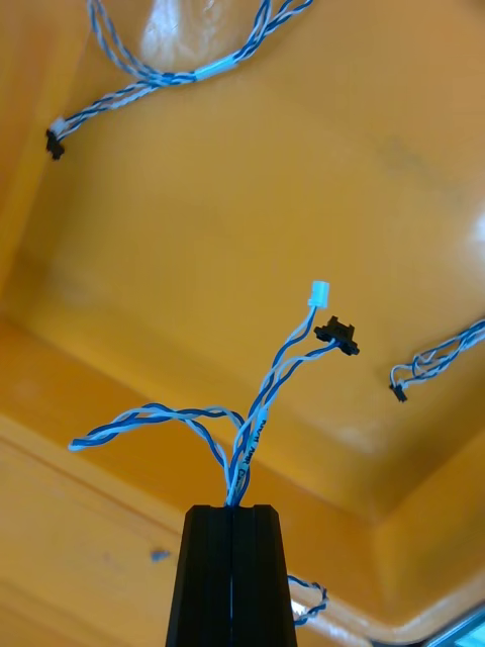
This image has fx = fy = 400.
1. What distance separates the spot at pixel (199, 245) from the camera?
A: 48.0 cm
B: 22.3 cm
B
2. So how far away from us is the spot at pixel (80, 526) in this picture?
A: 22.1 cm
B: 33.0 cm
B
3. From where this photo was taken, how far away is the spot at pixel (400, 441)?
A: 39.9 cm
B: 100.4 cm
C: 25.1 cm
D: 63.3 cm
C
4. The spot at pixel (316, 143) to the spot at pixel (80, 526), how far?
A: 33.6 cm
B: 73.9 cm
A
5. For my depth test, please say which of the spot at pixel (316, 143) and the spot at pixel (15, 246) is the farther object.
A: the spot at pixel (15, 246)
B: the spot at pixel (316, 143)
A
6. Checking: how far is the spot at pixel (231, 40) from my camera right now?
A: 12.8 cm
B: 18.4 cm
B
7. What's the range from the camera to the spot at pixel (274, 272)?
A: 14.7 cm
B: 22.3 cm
B
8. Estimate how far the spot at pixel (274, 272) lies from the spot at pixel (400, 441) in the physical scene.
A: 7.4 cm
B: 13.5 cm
B
